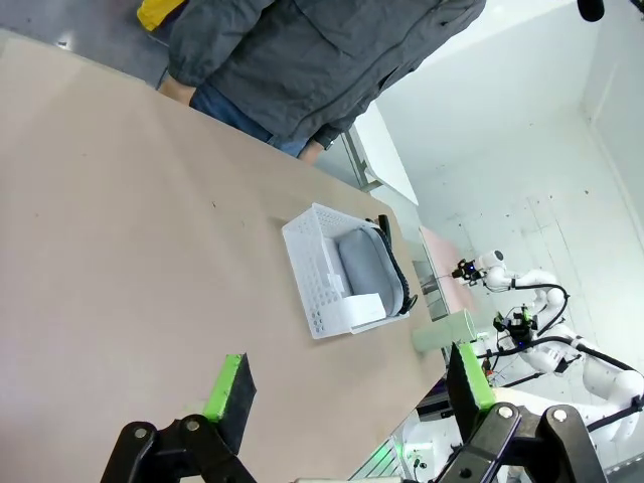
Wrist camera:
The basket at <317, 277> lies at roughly 56 cm from the camera.
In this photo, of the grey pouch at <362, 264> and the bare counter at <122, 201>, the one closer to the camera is the bare counter.
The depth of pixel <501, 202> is 304 cm.
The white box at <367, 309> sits 59 cm from the camera.
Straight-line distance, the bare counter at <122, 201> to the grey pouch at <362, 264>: 48 cm.
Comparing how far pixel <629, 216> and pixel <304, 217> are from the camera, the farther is pixel <629, 216>.
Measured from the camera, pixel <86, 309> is 28 cm away.
